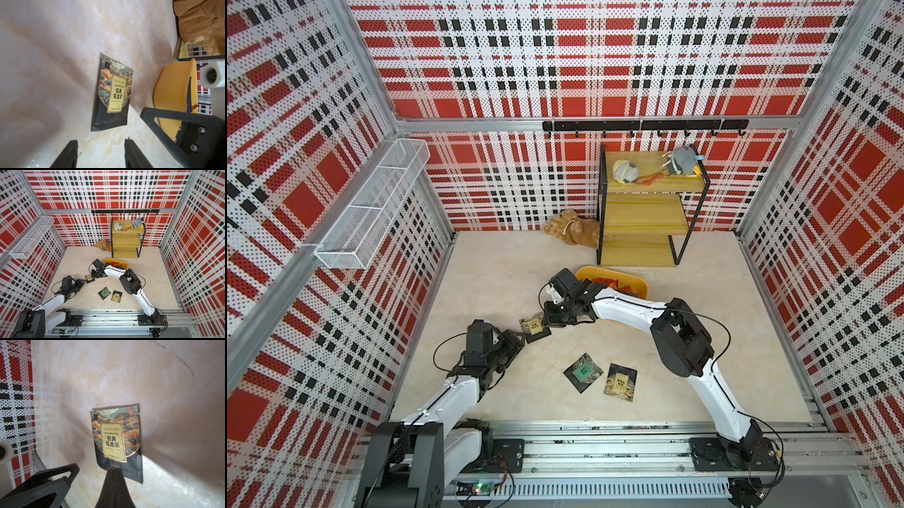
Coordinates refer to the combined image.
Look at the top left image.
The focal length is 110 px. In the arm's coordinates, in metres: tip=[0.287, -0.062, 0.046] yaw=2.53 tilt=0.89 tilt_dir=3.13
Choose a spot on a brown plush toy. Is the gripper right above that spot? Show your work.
Brown plush toy: pixel (199, 16)
Going straight down, the gripper lands at: (77, 132)
Error right in the picture ≈ 0.351 m
Error up in the picture ≈ 0.224 m
Picture right, in the arm's axes = (cos(yaw), sin(yaw)) = (cos(2.53), sin(2.53)) = (-0.819, 0.574)
Picture up, in the arm's axes = (-sin(yaw), cos(yaw)) = (-0.574, -0.819)
Move = error right × picture right + error up × picture up = 0.351 × (-0.819, 0.574) + 0.224 × (-0.574, -0.819) = (-0.416, 0.018) m
Target = tip + move = (0.287, -0.062) + (-0.416, 0.018) = (-0.129, -0.044) m
Distance to move = √((-0.416)² + 0.018²) = 0.416 m
Lined up (within 0.02 m)? 0.416 ≥ 0.02, so no
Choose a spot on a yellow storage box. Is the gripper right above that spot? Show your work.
Yellow storage box: pixel (169, 88)
Going straight down, the gripper lands at: (77, 132)
Error right in the picture ≈ 0.208 m
Error up in the picture ≈ 0.037 m
Picture right, in the arm's axes = (cos(yaw), sin(yaw)) = (cos(2.53), sin(2.53)) = (-0.819, 0.574)
Picture up, in the arm's axes = (-sin(yaw), cos(yaw)) = (-0.574, -0.819)
Move = error right × picture right + error up × picture up = 0.208 × (-0.819, 0.574) + 0.037 × (-0.574, -0.819) = (-0.192, 0.089) m
Target = tip + move = (0.287, -0.062) + (-0.192, 0.089) = (0.095, 0.027) m
Distance to move = √((-0.192)² + 0.089²) = 0.212 m
Lined up (within 0.02 m)? 0.212 ≥ 0.02, so no
